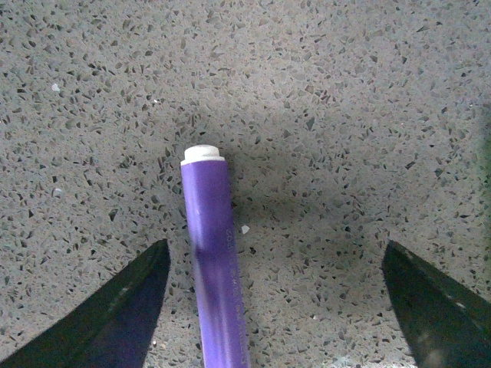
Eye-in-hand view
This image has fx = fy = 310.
Give the horizontal offset in the image from the fingertips to the purple pen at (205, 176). Roughly is fine.
left: 22 millimeters
Distance of the purple pen from the lens? Roughly is fine.
103 millimeters
Work out whether, in its camera frame, the gripper shifts up or down to point straight at the purple pen.
up
